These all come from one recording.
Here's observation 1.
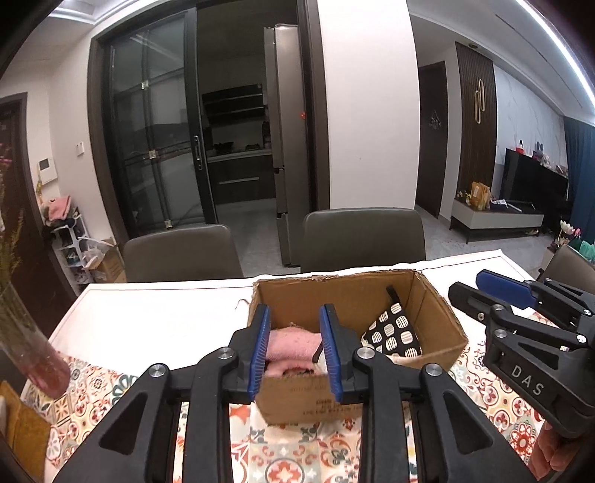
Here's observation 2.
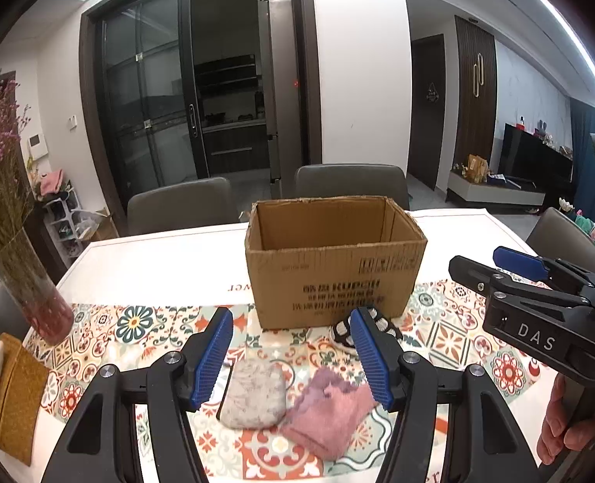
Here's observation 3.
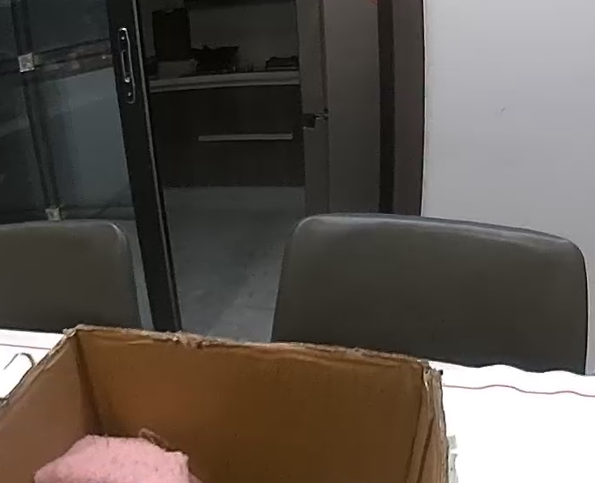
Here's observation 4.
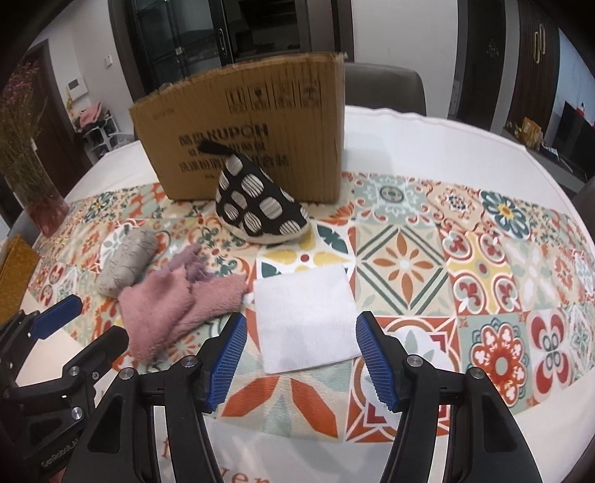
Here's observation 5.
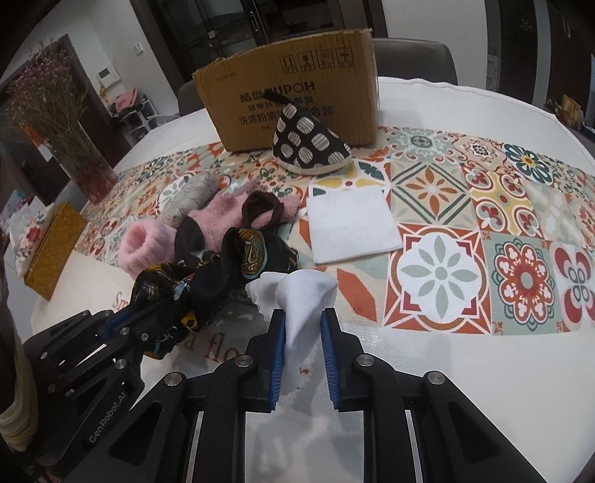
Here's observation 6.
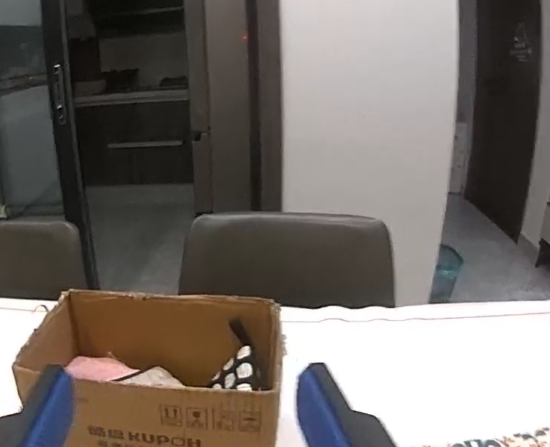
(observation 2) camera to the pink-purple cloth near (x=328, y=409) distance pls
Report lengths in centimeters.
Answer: About 22.4 centimeters
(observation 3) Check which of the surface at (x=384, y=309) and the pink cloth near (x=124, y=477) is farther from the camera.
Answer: The surface at (x=384, y=309)
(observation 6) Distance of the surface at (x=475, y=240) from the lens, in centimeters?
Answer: About 282.5 centimeters
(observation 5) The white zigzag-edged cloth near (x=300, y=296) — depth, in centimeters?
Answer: About 10.5 centimeters
